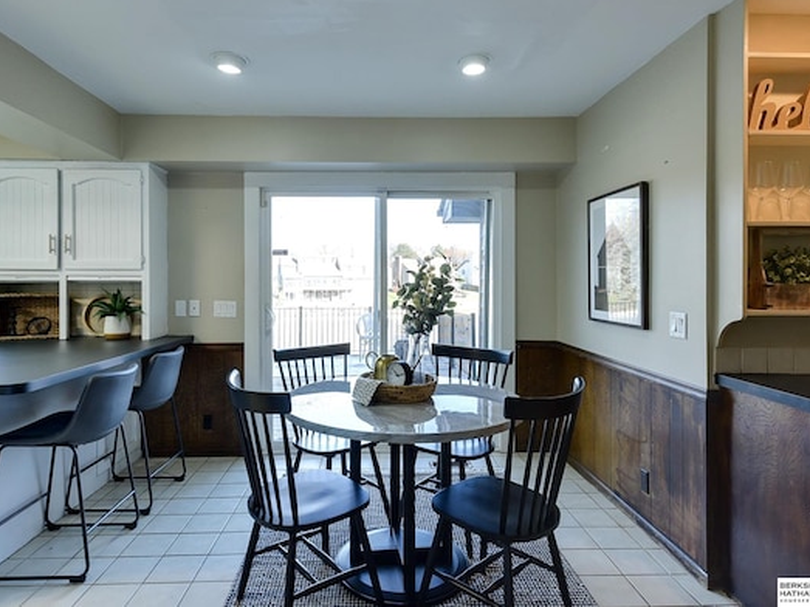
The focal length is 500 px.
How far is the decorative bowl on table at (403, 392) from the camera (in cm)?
215.6
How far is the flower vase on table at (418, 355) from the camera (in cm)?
238.3
